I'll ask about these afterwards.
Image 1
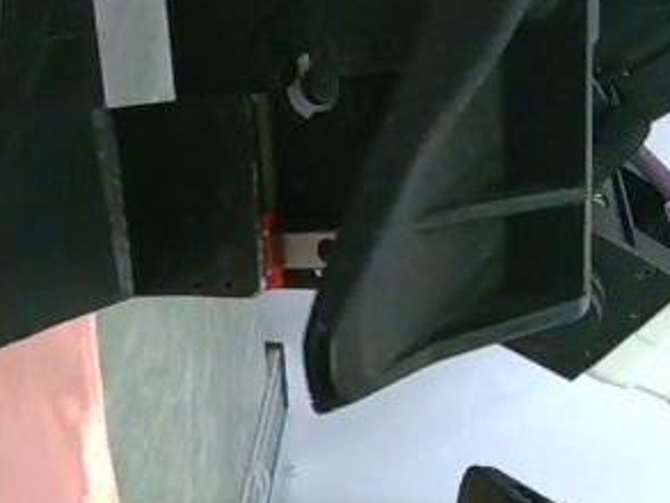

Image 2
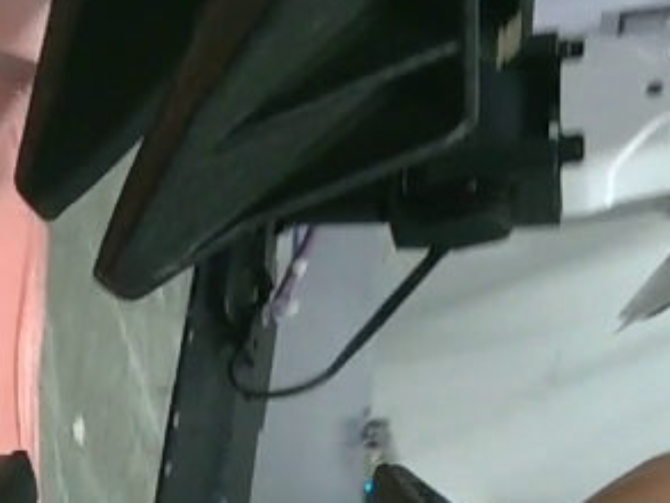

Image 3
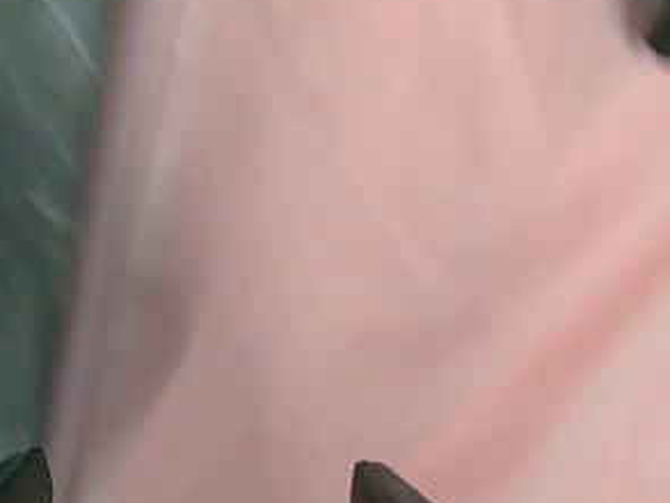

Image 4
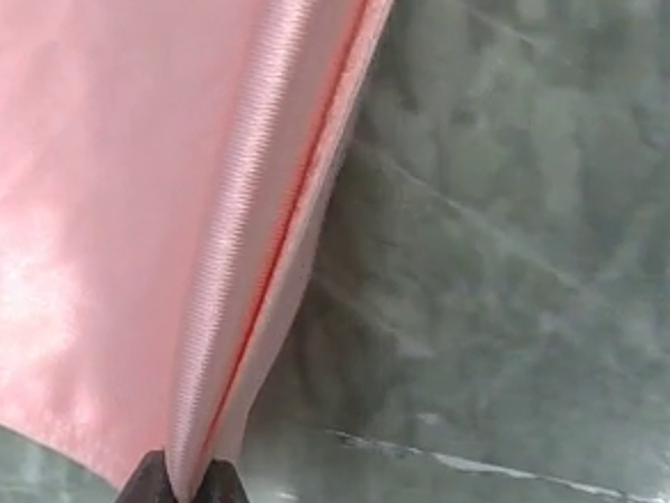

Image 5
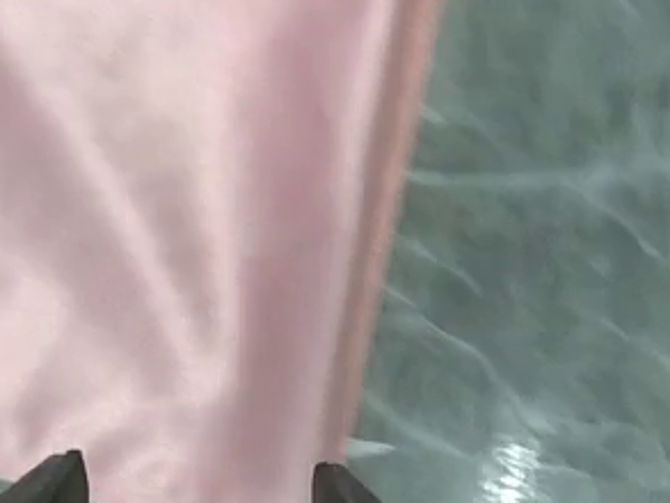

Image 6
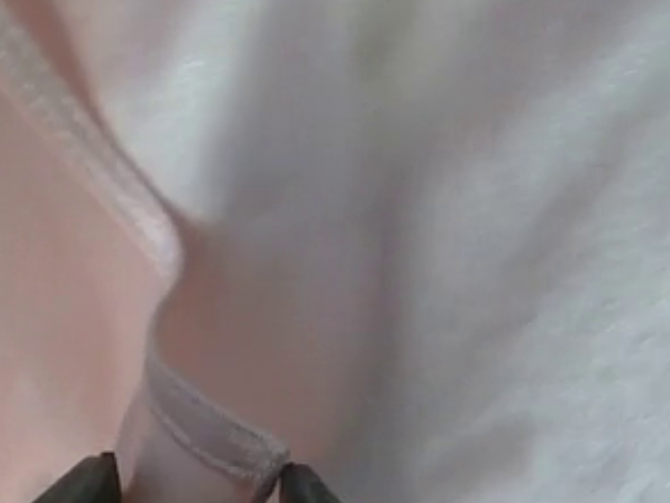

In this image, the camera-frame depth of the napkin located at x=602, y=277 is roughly 15.0cm.
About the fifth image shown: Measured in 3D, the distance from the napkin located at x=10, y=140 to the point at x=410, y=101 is 12.0cm.
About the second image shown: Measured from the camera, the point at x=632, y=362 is 146.4cm away.
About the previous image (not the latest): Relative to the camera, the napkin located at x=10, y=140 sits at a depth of 27.0cm.
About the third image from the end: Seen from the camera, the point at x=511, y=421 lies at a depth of 19.1cm.
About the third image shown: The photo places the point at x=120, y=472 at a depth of 19.0cm.
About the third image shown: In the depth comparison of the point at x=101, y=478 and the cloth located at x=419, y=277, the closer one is the point at x=101, y=478.
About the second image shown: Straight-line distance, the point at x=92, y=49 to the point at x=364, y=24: 5.3cm.
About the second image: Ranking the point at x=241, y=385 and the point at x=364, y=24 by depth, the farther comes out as the point at x=241, y=385.
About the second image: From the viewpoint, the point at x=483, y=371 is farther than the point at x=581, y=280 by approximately 20.9cm.
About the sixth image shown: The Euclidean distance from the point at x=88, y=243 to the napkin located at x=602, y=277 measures 8.6cm.
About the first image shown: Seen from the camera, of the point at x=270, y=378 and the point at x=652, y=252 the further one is the point at x=270, y=378.
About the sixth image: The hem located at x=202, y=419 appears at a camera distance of 15.7cm.
